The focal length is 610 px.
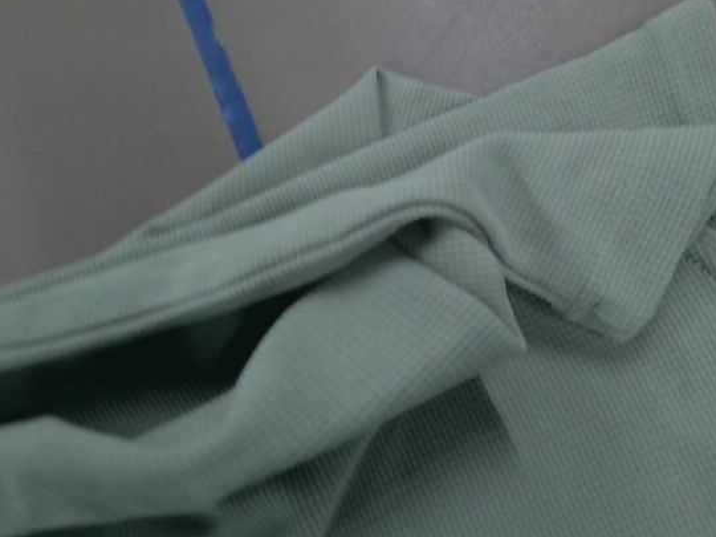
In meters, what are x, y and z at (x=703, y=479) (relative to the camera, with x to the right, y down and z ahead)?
(0.100, 0.061, 0.175)

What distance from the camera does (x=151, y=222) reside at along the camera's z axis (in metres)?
0.218

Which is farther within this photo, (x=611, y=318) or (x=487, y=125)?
(x=487, y=125)

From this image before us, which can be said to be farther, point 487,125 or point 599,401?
point 487,125

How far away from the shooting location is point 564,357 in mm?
186

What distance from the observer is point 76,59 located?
241 millimetres

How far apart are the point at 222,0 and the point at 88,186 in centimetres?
8.7

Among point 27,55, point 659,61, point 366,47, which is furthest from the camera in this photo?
point 27,55

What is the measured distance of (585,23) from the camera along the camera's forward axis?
208 mm

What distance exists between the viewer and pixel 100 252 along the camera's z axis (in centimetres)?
22.0

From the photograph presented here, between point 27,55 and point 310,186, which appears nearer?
point 310,186

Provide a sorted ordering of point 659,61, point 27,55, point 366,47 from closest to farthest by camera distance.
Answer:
point 659,61
point 366,47
point 27,55

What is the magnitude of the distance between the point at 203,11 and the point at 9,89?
0.081 metres

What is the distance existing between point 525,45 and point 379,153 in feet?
0.210

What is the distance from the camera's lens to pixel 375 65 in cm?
21.8

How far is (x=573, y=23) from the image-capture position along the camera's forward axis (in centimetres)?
20.9

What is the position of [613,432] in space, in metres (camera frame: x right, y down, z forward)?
(0.076, 0.049, 0.181)

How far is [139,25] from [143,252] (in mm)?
93

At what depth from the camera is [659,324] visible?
18.3 centimetres

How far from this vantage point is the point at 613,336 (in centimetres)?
18.2

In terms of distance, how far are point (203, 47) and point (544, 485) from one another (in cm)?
19.5

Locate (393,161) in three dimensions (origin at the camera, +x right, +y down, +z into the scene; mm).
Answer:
(12, -36, 206)

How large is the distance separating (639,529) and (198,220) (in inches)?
6.67
